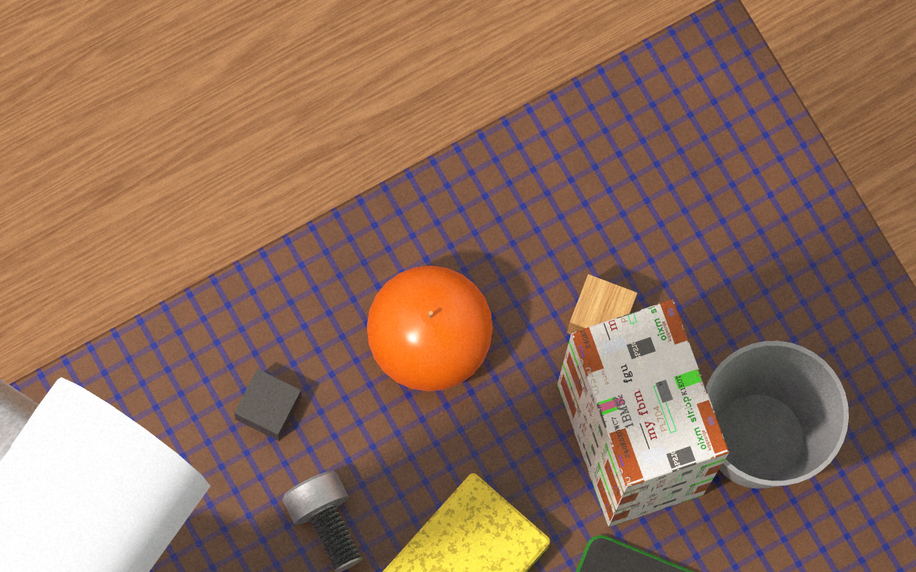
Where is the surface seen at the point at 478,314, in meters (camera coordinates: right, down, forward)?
(0.013, 0.018, 2.030)

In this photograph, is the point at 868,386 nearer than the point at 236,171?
Yes

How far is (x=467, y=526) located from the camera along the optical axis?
80.03 inches

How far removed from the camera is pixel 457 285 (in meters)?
2.030

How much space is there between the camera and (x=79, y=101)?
3.093 metres

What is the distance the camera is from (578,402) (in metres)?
2.002

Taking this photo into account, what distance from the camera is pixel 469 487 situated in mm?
2038

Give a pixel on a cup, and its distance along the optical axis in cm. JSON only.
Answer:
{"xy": [777, 413], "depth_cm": 207.8}

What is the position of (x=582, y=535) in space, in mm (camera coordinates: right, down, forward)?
(79, 158, 2062)

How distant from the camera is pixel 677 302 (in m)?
2.097

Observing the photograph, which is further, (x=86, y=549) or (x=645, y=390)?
(x=645, y=390)

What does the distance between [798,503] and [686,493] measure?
0.083 meters

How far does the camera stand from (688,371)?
1920 mm

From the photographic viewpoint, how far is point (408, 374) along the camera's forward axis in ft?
6.654

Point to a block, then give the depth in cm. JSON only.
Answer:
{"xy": [268, 405], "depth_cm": 205.2}

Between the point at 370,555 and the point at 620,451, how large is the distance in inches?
8.79

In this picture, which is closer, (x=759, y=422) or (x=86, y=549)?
(x=86, y=549)

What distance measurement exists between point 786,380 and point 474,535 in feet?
0.717

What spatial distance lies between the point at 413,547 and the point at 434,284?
16.4 centimetres
